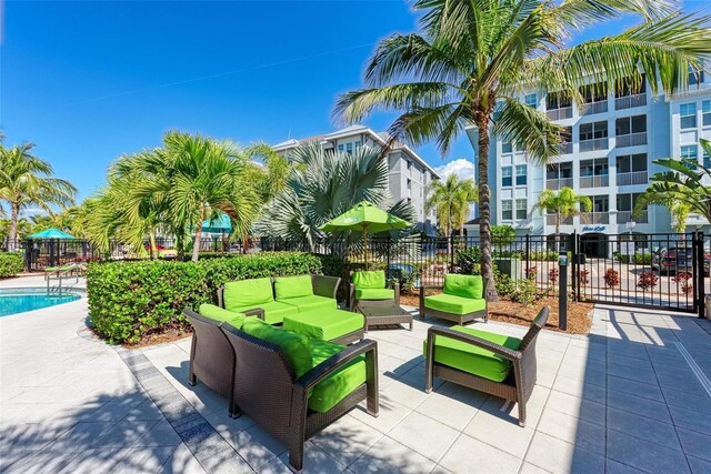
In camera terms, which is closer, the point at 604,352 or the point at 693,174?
the point at 604,352

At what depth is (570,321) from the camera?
5645 millimetres

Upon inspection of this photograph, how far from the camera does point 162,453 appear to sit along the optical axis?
2.27 meters

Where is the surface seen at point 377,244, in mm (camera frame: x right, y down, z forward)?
(655, 235, 8711)

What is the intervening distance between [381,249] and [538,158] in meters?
4.84

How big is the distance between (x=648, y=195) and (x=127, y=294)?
41.3 ft

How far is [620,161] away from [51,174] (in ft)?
121

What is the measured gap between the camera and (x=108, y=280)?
4.36 metres

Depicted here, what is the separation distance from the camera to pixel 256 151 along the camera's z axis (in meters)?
12.2

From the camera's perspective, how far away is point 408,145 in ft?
25.4

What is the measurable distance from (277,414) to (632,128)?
29653 mm

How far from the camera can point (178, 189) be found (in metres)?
5.32

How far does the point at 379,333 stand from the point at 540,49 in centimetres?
580

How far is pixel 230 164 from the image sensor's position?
19.6ft

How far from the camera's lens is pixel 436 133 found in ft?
25.2

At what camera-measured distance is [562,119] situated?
22.5 m

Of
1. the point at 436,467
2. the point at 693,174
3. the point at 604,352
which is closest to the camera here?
the point at 436,467

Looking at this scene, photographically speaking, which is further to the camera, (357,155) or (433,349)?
(357,155)

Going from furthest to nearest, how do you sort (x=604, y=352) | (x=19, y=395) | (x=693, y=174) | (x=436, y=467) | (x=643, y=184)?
1. (x=643, y=184)
2. (x=693, y=174)
3. (x=604, y=352)
4. (x=19, y=395)
5. (x=436, y=467)

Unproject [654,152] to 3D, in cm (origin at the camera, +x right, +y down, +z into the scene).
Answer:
(2080, -587, 2002)

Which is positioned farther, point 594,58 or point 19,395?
point 594,58

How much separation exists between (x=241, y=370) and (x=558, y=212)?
79.2 ft

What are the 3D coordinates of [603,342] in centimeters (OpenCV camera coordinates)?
(400, 170, 464)
